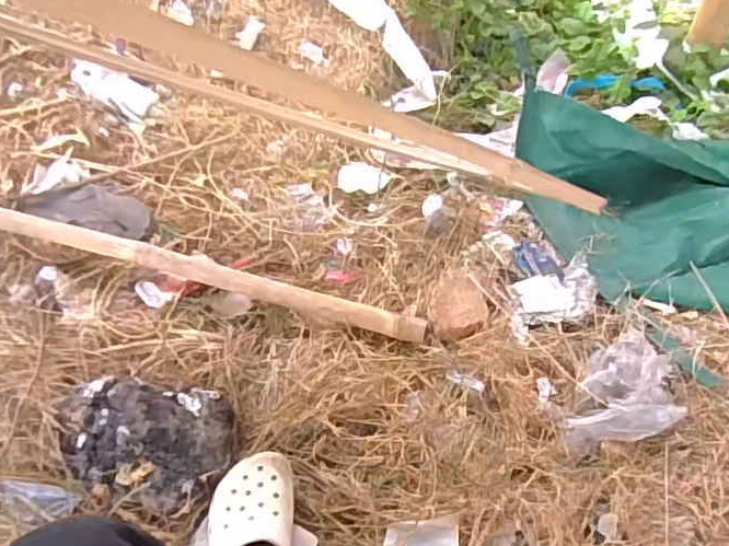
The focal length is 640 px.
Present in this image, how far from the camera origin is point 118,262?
117.7 cm

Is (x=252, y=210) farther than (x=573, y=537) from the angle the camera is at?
Yes

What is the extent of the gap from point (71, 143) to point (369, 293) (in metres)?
0.68

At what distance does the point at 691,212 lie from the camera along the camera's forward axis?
3.663ft

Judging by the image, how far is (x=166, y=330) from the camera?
1.07m

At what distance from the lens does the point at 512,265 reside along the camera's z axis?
3.655 ft

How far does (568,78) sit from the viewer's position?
4.676 ft

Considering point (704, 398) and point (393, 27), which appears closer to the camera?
point (704, 398)

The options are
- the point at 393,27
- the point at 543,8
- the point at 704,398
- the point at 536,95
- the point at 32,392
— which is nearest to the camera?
the point at 704,398

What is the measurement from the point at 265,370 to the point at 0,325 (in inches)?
17.50

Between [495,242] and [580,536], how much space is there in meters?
0.54

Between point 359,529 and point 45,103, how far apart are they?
1102 millimetres

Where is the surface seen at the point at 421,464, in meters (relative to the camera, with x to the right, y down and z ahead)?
(0.085, 0.270, 0.881)

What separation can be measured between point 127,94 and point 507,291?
2.958ft

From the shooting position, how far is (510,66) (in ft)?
4.85

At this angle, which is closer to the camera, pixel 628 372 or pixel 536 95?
pixel 628 372

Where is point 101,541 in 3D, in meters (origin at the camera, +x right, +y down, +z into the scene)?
(-0.163, 0.172, 0.426)

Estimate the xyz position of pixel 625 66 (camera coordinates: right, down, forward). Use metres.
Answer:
(0.625, -0.488, 1.466)

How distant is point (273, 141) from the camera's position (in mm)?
1351

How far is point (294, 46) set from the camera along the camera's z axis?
4.912 feet

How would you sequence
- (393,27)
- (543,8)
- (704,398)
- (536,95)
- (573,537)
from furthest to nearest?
(543,8)
(393,27)
(536,95)
(704,398)
(573,537)

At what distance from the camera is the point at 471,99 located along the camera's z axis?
1.44 meters

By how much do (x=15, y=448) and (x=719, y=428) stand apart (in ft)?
3.29
